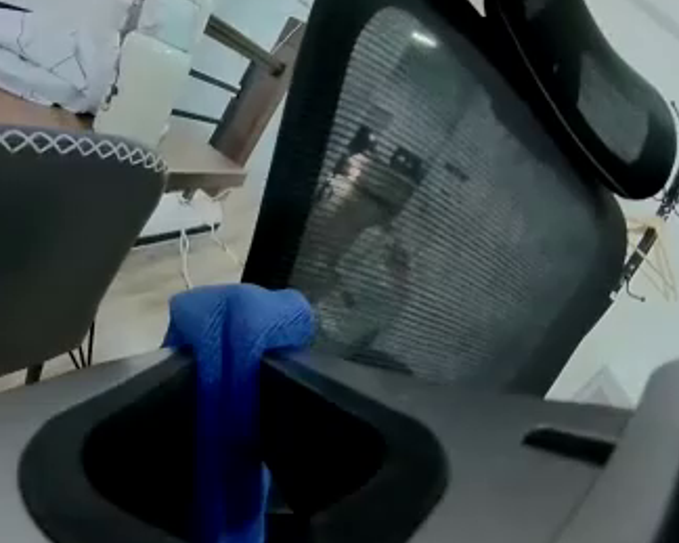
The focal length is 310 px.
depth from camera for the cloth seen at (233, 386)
around 9.9 cm
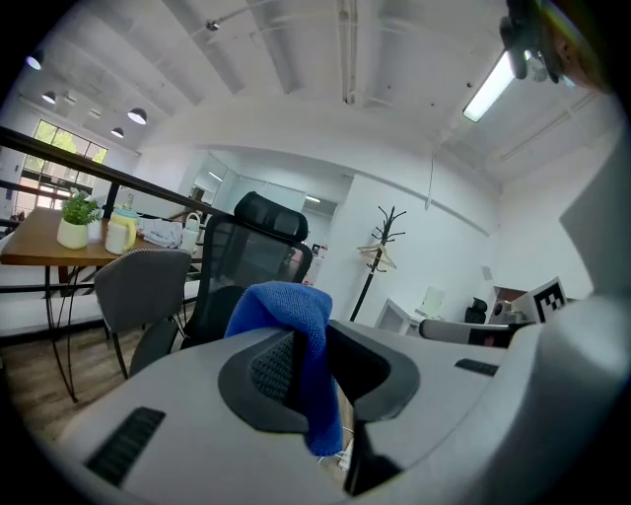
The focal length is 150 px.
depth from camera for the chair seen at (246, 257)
around 64.0 cm
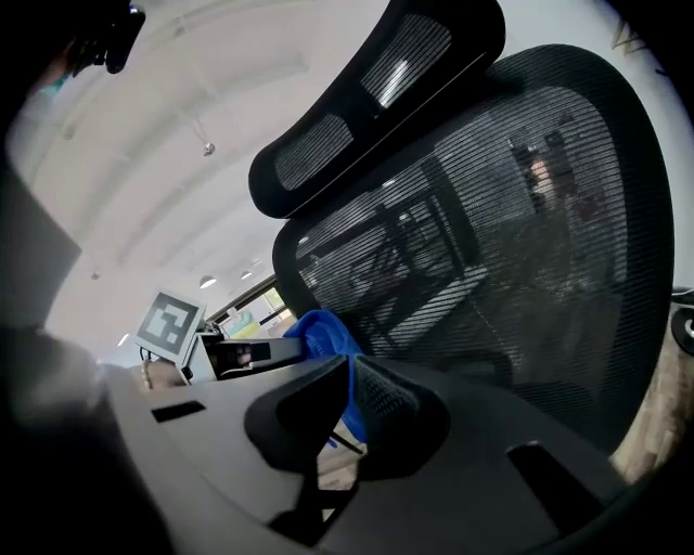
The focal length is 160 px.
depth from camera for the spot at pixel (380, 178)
around 15.9 cm
